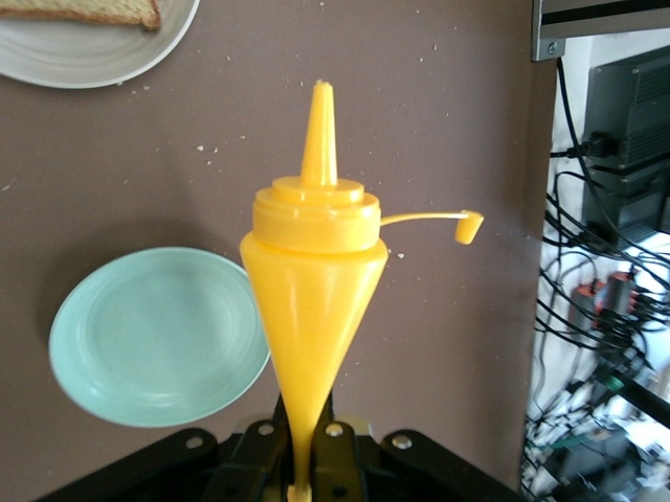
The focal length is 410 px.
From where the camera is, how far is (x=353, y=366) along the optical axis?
518 millimetres

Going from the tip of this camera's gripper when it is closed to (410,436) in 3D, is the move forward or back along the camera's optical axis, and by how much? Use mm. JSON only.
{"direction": "back", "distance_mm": 54}

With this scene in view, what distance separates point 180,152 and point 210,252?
98 mm

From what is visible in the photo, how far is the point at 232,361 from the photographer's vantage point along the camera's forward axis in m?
0.439

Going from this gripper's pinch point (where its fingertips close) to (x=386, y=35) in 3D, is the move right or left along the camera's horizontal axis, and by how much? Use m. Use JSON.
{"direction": "right", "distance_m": 0.057}

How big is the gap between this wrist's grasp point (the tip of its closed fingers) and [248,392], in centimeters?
34.0

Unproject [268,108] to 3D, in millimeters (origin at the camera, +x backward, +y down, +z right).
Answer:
(-366, -131, -63)

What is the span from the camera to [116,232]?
1.165ft

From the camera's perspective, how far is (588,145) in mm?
503

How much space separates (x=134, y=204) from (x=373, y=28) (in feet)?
0.883

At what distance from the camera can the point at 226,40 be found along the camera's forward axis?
33.4cm

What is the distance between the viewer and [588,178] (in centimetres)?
49.7

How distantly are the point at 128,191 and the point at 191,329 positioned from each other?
149 millimetres

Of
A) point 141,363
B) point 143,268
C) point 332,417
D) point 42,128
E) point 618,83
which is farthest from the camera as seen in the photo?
point 618,83

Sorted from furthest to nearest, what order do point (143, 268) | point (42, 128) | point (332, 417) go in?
1. point (143, 268)
2. point (42, 128)
3. point (332, 417)

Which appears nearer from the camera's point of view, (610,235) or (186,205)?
(186,205)

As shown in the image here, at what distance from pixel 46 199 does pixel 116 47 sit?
0.440 feet

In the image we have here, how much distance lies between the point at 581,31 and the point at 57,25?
45.0cm

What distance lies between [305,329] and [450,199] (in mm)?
400

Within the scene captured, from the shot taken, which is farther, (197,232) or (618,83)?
(618,83)

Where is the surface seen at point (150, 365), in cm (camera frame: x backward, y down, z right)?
(-40.9, 11.5, -19.0)

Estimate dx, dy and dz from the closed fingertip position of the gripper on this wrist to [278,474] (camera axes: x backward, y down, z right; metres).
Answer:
(0.055, 0.000, -0.005)

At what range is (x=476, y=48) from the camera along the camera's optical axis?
1.374 ft

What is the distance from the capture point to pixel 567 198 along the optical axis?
551 millimetres

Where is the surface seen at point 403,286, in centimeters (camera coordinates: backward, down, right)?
(-50.0, 4.1, 8.1)

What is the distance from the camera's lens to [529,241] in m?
0.553

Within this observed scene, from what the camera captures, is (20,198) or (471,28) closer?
(20,198)
